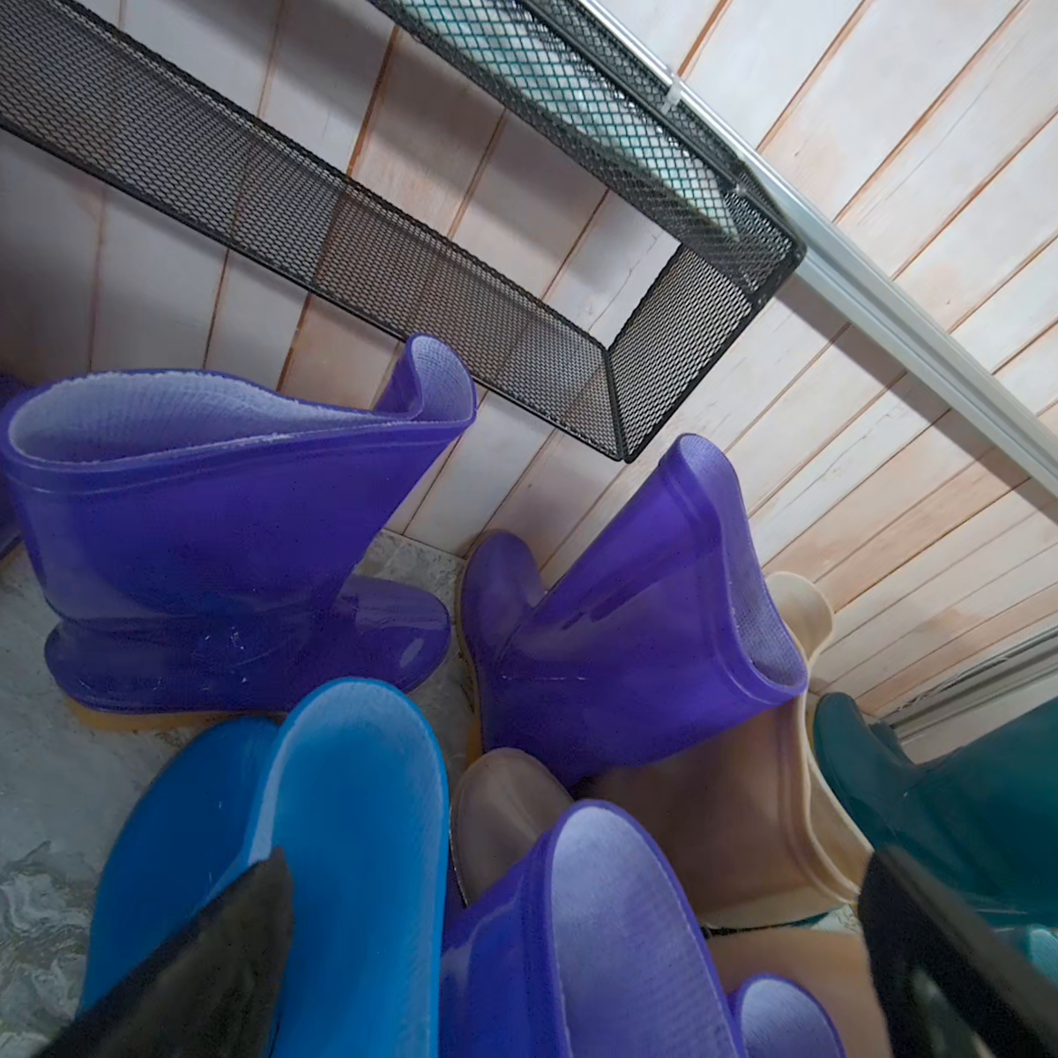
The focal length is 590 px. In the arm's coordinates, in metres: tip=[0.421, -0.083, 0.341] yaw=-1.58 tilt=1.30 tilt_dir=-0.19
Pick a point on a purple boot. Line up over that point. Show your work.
Purple boot: at (623, 663)
Where the gripper would land: (427, 957)
Error right in the image ≈ 0.115 m
Error up in the image ≈ 0.152 m
Image right, in the arm's axes = (cos(yaw), sin(yaw)) = (cos(-1.58), sin(-1.58)) = (-0.009, -1.000)
Image up, in the arm's axes = (-sin(yaw), cos(yaw)) = (1.000, -0.009)
Move = error right × image right + error up × image up = 0.115 × (-0.009, -1.000) + 0.152 × (1.000, -0.009) = (0.151, -0.116) m
Goal = tip + move = (0.421, -0.083) + (0.151, -0.116) = (0.572, -0.199) m
Length of the move = √(0.151² + (-0.116)²) = 0.190 m
Already lined up (within 0.02 m)? 0.190 ≥ 0.02, so no
